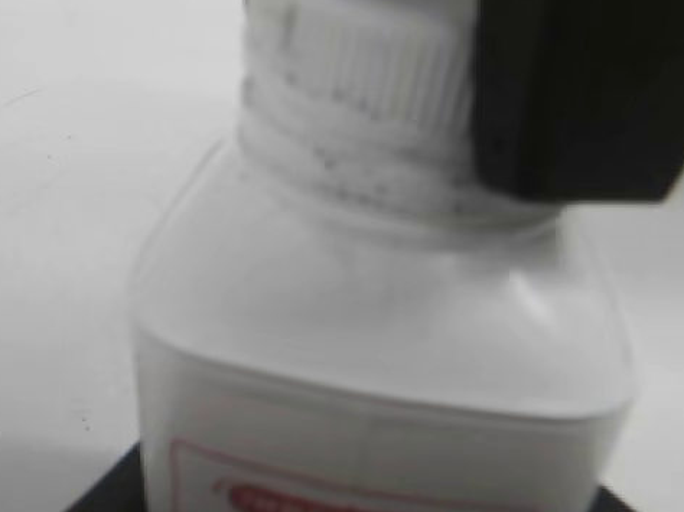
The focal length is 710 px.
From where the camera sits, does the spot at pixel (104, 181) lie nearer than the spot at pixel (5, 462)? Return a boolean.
false
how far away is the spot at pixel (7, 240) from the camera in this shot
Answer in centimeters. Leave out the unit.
25.6
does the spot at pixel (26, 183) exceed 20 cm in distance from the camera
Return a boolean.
true
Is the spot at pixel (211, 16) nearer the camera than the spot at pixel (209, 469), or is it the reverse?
spot at pixel (209, 469)
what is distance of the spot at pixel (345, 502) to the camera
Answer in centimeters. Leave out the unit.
7.6
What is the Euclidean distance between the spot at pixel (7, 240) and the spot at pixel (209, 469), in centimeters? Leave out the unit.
20.8
